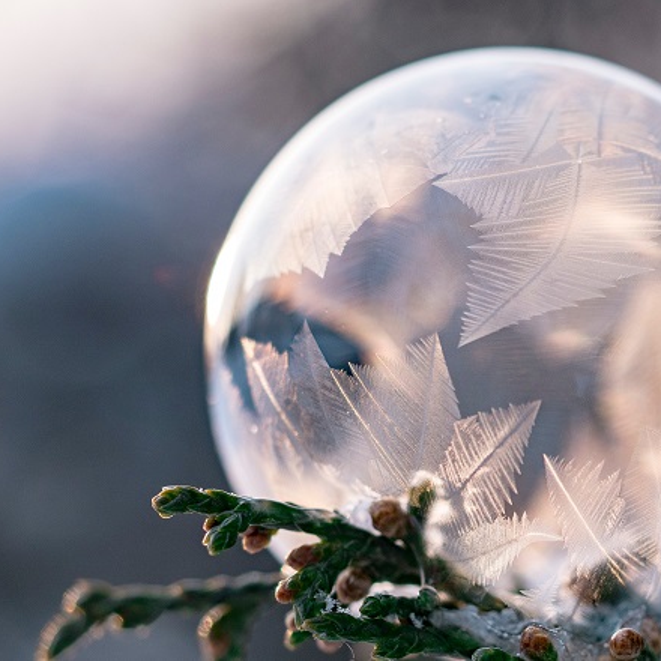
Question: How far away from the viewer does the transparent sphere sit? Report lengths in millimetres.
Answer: 99 mm

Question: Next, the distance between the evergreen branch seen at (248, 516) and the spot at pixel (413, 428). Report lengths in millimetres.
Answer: 14 mm

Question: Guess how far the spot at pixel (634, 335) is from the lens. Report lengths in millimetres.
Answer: 100 mm

